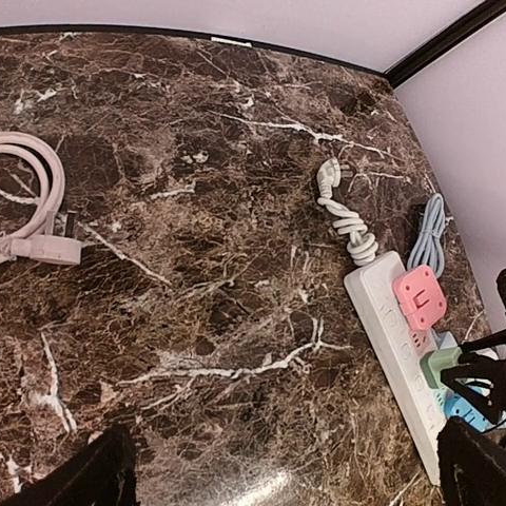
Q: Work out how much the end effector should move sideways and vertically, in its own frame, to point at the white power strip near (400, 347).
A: Right by 4.9 inches; down by 5.9 inches
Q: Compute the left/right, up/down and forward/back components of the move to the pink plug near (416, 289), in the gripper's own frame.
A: Right by 5.7 inches; down by 4.0 inches; forward by 10.5 inches
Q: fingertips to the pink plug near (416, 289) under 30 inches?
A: Yes
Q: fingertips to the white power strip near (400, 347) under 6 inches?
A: No
